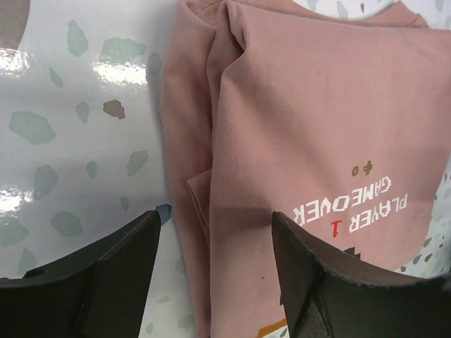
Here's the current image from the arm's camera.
How much further along its pointing direction must the tool tip go to reach the level of the pink cloth near column 294, row 98 (millimeters)?
Answer: 41 mm.
Tell me the sideways offset of the pink cloth near column 294, row 98 relative to the end effector. Measure in millimeters.
Answer: 42 mm to the right.
